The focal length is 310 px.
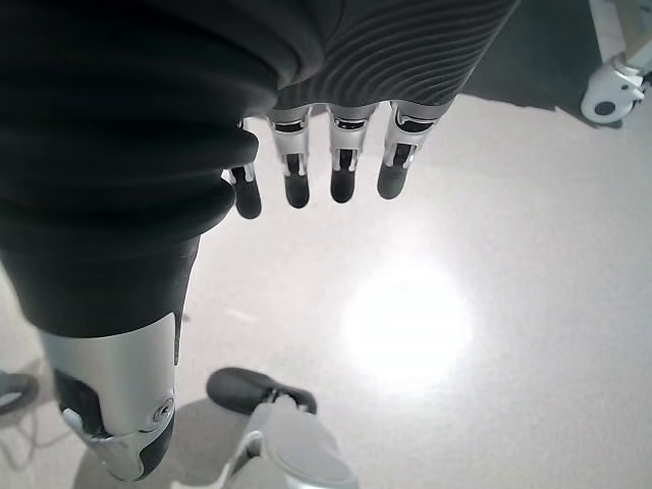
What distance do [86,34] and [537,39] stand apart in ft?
3.02

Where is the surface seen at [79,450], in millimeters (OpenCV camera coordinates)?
(-406, 340, 517)

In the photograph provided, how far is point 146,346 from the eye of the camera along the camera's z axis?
63 millimetres

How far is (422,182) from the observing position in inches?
24.18

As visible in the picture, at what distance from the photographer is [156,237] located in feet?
0.17

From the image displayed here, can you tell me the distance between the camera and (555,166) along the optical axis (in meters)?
0.62

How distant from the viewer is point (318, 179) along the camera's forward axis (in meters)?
0.62

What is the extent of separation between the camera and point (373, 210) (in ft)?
1.98

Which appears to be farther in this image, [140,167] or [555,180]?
[555,180]

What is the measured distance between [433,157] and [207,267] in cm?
49.2

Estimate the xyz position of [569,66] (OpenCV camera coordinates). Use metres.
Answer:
(0.532, -0.389, 0.662)

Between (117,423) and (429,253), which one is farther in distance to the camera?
(429,253)

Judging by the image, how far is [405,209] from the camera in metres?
0.60

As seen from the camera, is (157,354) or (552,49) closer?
(157,354)

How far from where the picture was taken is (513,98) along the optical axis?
2.123 ft

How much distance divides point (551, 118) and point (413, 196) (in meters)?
0.34

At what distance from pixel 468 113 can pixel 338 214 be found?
34.4 cm

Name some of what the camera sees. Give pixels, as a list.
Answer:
- floor (458, 256)
